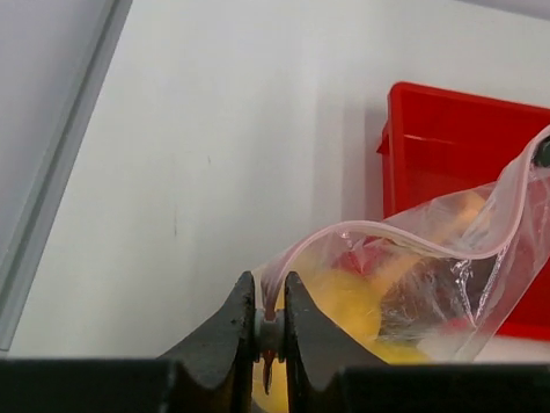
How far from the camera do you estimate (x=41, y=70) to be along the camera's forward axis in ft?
1.653

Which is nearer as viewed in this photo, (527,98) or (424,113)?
(424,113)

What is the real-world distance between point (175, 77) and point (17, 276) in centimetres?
30.3

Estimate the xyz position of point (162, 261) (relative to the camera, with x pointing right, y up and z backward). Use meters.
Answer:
(-0.116, -0.057, -0.466)

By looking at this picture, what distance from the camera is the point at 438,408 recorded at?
0.031 metres

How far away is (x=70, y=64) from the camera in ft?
1.878

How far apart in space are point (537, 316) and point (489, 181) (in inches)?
6.99

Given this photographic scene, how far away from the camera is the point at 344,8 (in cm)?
69.5

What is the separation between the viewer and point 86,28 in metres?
0.611

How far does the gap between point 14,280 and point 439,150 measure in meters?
0.513

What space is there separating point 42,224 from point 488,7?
74.4 centimetres

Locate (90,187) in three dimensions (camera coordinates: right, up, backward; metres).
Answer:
(-0.200, 0.021, -0.492)

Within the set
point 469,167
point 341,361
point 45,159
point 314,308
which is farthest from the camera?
point 469,167

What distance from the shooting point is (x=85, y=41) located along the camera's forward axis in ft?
1.976

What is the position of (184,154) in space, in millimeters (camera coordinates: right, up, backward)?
(-105, 60, -531)

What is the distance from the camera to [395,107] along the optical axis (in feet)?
1.720

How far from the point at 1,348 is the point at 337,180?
0.390m

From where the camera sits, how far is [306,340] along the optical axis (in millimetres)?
90

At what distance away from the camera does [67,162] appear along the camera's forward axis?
0.505 m

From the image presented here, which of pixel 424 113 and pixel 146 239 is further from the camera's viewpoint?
pixel 424 113

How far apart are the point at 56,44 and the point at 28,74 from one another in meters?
0.074

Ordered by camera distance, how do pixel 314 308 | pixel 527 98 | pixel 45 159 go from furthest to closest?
pixel 527 98 → pixel 45 159 → pixel 314 308

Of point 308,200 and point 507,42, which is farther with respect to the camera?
point 507,42
